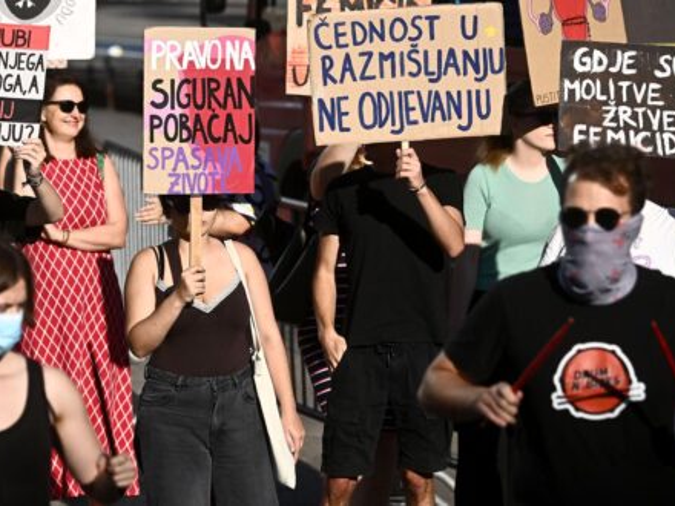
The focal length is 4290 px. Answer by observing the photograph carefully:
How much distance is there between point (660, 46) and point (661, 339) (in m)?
5.07

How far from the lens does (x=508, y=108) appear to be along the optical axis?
16.2 m

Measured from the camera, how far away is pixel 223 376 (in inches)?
564

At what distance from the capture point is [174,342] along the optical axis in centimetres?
1430

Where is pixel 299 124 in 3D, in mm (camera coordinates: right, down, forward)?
(-316, -1077, 36082)

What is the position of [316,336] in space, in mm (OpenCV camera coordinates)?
(-81, 327, 16806)

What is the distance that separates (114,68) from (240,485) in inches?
1871

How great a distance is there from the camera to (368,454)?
15835 mm

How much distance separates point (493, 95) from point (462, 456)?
146 cm

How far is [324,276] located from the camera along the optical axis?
633 inches

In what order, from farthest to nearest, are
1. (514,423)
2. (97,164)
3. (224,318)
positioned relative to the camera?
(97,164), (224,318), (514,423)

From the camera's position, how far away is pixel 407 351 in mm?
15666

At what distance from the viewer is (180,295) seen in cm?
1402

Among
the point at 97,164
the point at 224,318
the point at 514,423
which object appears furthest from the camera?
the point at 97,164

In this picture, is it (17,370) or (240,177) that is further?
(240,177)

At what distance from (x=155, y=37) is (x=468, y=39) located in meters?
1.23

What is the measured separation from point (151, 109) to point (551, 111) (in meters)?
1.55

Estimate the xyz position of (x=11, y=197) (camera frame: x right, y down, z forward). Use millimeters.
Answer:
(-1223, -210, 16100)

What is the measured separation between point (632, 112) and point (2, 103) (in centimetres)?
316

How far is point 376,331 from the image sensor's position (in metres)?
15.7

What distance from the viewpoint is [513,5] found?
24.7 m

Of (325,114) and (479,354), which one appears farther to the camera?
(325,114)

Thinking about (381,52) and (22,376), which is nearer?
(22,376)
